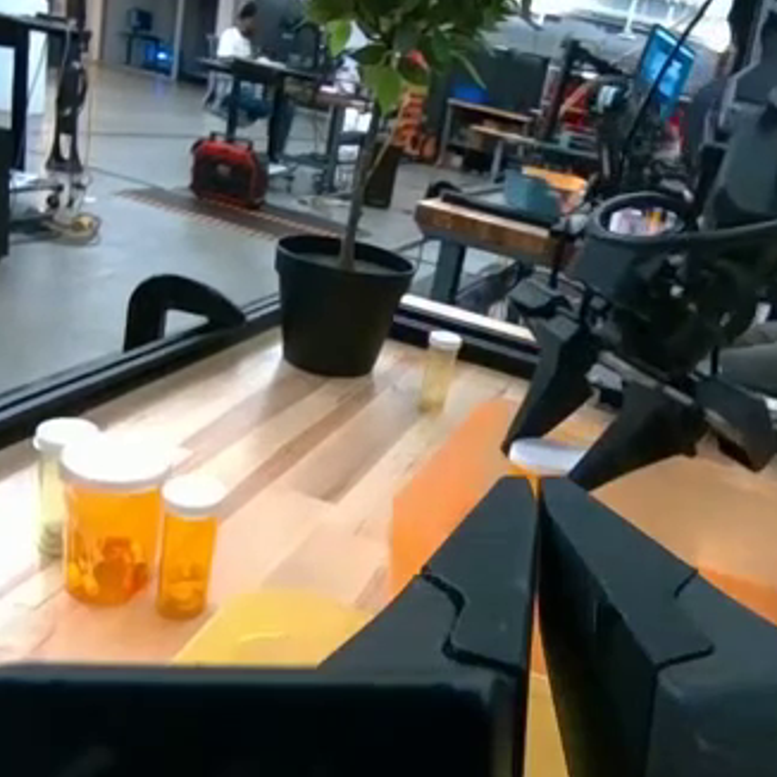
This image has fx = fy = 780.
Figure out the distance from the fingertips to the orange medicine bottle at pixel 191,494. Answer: around 27.2cm
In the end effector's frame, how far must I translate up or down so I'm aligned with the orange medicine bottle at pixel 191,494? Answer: down: 11.0cm
